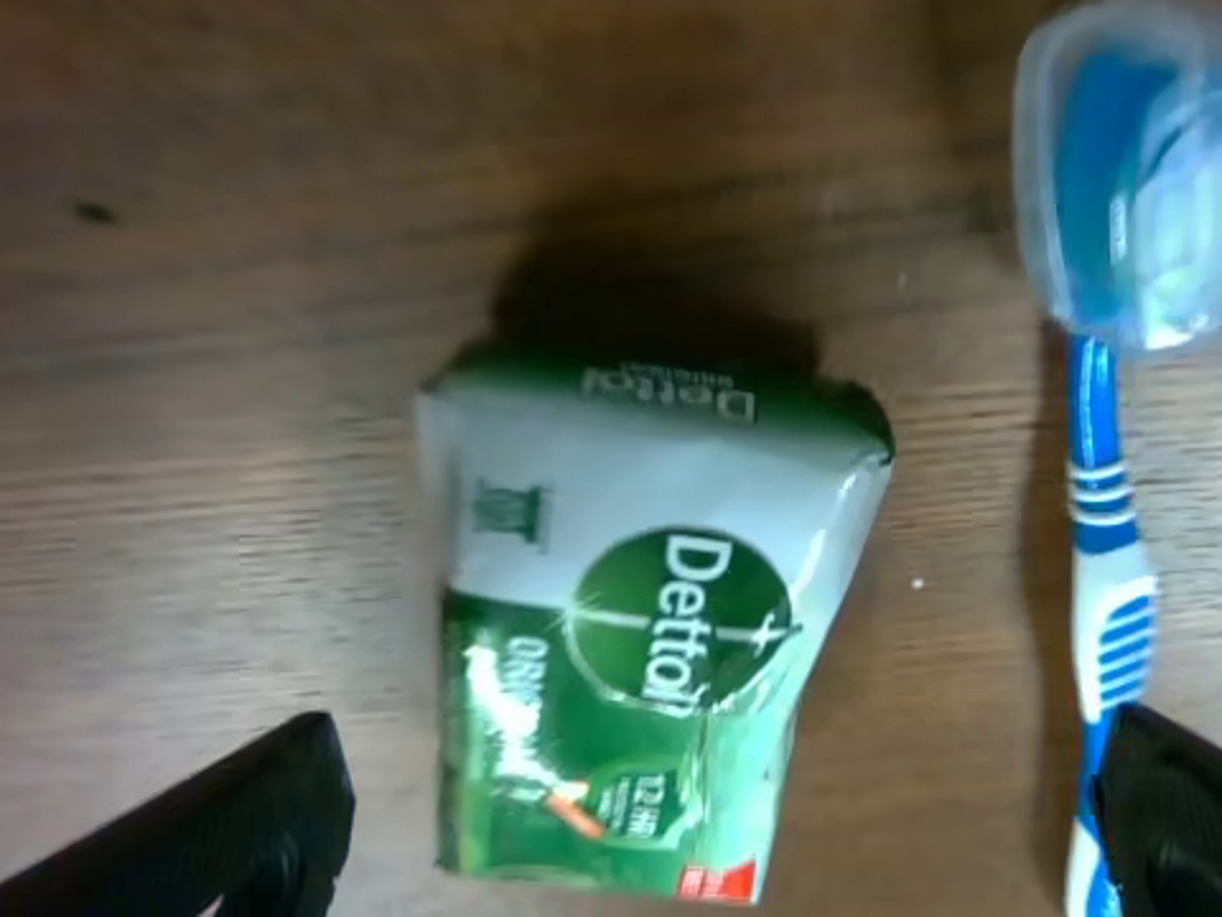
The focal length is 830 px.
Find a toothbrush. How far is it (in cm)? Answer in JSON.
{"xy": [1116, 584], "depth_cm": 12.7}
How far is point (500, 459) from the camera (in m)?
0.09
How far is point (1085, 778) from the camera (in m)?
0.15
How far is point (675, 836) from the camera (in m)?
0.12
